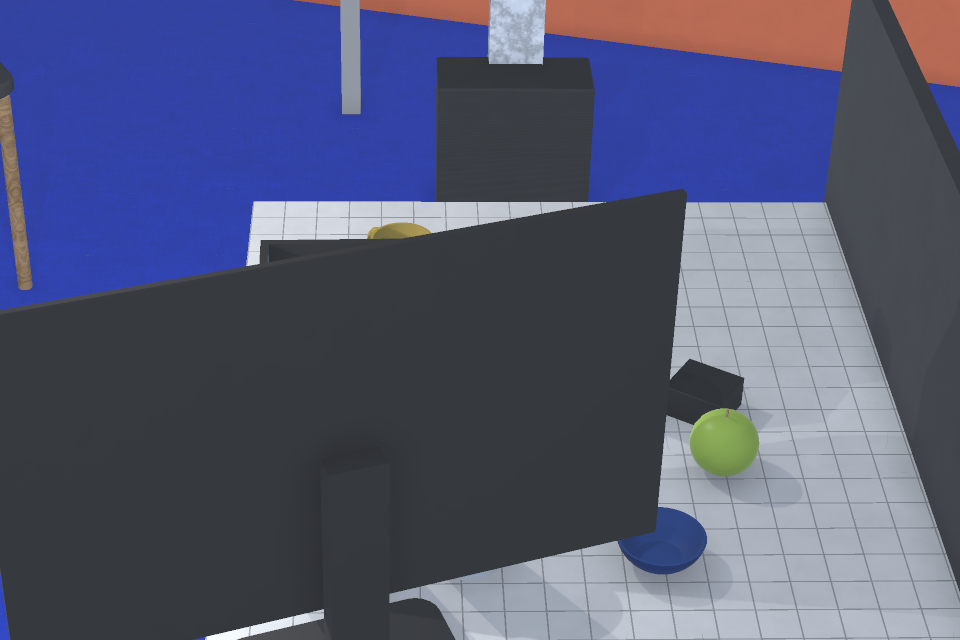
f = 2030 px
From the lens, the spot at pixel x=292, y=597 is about 6.0 ft away.
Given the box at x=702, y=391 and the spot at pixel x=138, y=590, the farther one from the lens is the box at x=702, y=391.
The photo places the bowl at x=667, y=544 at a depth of 6.9 ft.
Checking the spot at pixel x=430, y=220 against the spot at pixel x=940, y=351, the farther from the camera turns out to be the spot at pixel x=430, y=220.
